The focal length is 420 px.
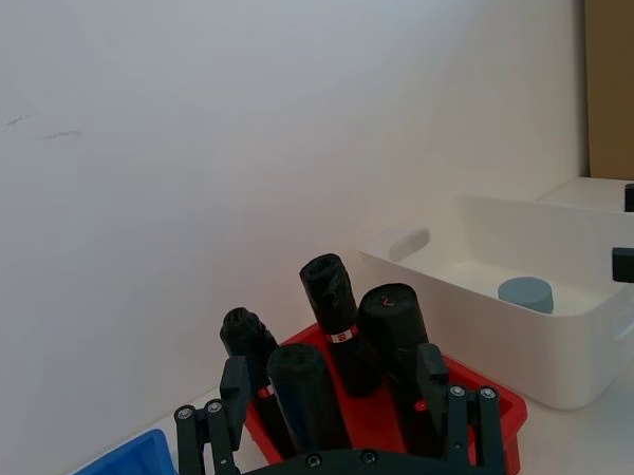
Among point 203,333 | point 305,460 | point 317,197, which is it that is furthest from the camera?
point 317,197

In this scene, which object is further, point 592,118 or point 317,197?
point 592,118

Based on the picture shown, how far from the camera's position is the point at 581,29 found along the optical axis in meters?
0.766

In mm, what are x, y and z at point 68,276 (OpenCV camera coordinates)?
(-263, 41, 438)

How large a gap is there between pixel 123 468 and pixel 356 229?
15.49 inches

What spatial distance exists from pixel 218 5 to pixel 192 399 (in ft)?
1.562

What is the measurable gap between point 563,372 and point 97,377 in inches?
18.64

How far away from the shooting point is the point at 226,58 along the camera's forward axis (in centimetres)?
47.2

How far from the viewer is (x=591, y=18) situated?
0.732m

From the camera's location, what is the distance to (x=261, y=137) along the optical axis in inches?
20.06

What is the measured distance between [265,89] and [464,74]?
0.337 m

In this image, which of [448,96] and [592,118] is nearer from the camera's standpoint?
[448,96]

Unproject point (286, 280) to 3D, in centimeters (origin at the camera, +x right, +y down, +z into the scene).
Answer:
(-4.1, 5.8, 56.7)

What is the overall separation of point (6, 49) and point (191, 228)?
24.4 centimetres

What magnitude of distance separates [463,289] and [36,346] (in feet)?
1.442

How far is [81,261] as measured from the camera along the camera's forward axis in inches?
17.36

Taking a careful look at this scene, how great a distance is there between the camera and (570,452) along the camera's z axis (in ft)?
1.124

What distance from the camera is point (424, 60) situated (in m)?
0.603

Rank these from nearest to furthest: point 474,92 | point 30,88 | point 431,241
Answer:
point 30,88 → point 431,241 → point 474,92

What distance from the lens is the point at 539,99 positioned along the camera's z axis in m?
0.745

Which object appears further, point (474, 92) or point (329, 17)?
point (474, 92)

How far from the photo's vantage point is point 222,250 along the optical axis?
0.514m

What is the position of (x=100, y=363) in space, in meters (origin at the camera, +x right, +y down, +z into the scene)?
(-0.245, 0.143, 0.471)
